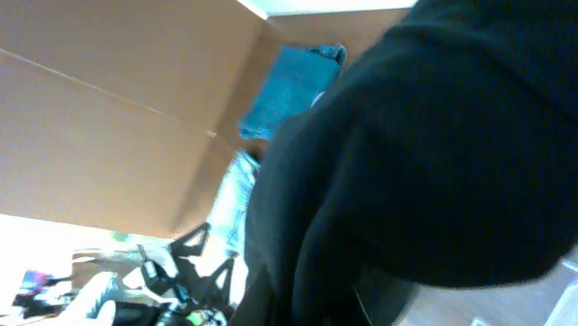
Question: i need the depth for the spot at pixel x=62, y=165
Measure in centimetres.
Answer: about 86.2 cm

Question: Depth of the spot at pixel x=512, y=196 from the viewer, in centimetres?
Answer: about 9.6 cm

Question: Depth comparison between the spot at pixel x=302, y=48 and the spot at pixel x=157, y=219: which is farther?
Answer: the spot at pixel x=157, y=219

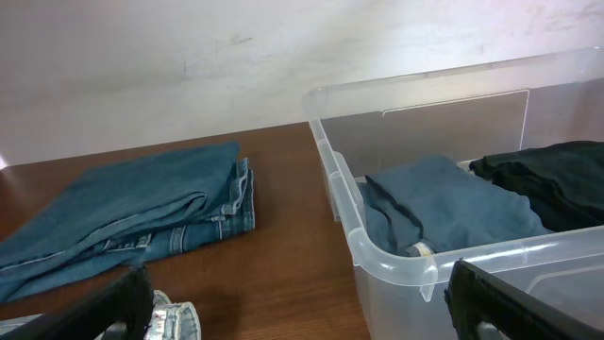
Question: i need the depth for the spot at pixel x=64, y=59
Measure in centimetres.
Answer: about 53.9 cm

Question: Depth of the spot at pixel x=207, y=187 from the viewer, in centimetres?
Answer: about 34.8 cm

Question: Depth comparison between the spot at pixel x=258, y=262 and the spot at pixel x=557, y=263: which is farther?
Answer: the spot at pixel x=258, y=262

